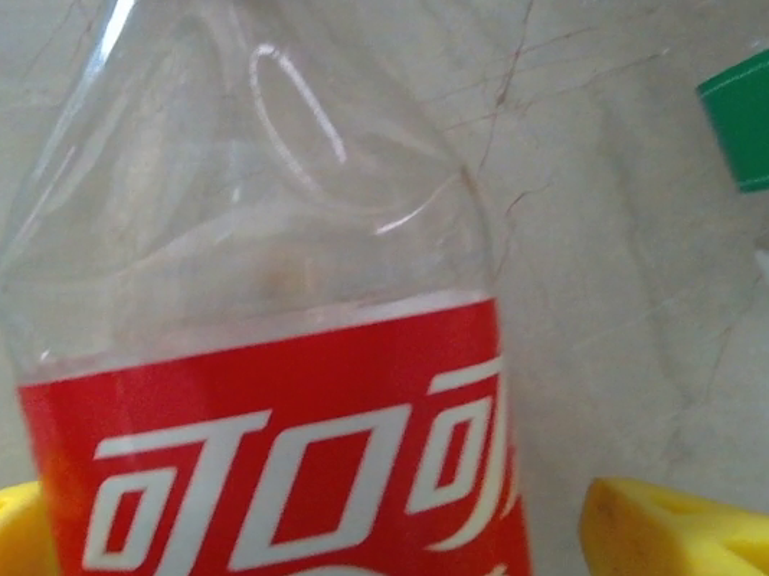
**Question:** From the wrist camera view, how far is the red-label bottle near column 282, row 513 from the fingertips, in cm?
**Answer:** ~3.7 cm.

